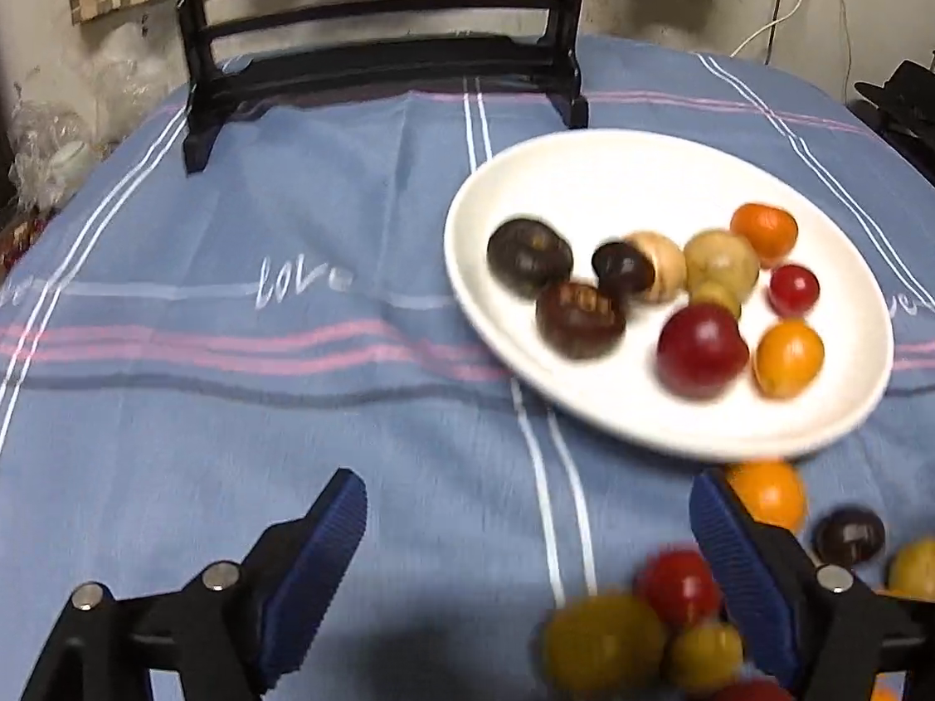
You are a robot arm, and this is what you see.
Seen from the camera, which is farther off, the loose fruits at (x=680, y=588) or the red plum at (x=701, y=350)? red plum
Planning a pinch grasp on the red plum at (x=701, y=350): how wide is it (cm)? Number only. 4.4
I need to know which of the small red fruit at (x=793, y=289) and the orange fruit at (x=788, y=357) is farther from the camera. small red fruit
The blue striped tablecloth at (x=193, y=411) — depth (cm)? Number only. 19.7
